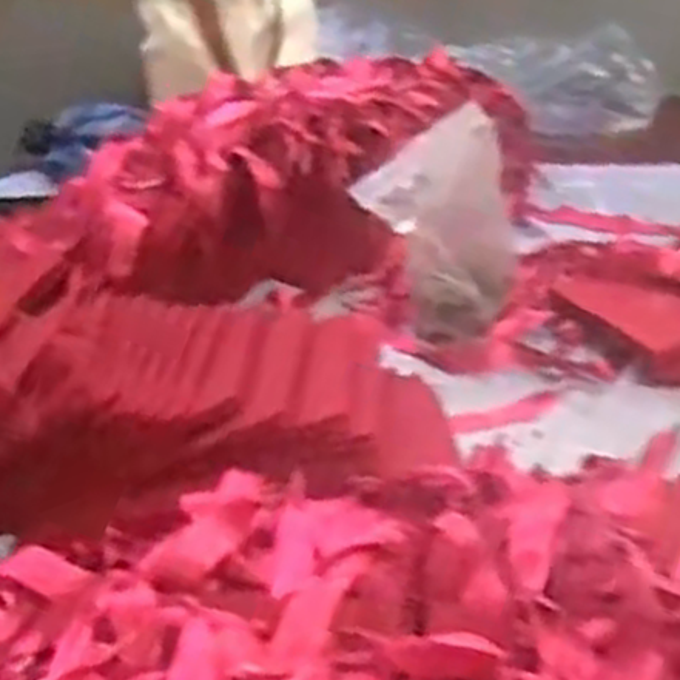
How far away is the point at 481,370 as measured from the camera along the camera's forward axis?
86.6 centimetres

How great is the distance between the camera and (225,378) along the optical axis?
73.2 centimetres

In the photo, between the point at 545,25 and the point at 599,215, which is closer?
the point at 599,215

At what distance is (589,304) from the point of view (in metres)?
0.890

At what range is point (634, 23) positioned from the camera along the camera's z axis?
4.806ft

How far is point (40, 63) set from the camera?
1992 millimetres

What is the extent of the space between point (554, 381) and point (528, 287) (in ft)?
0.413

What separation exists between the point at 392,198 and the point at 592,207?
0.357 m

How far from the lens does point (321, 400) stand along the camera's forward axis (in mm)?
702

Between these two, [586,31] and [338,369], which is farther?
[586,31]

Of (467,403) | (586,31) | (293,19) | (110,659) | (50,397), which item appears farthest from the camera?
(586,31)

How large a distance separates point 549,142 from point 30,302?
65.1 cm

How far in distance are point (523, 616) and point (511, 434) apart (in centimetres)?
28.6

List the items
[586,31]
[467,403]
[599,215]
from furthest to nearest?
1. [586,31]
2. [599,215]
3. [467,403]

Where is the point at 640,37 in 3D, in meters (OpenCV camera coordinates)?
(0.380, -0.382, 1.475)

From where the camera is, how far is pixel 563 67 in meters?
1.419

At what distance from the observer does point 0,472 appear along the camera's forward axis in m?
0.749

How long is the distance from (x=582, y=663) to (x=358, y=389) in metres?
0.273

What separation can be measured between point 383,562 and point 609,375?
0.315 meters

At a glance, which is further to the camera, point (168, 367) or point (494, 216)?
point (494, 216)

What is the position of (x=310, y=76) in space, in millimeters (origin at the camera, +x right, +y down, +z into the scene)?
(-27, -240, 1085)

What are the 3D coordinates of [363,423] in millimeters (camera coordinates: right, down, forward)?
(14, 47, 697)

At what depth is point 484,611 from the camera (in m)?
0.528
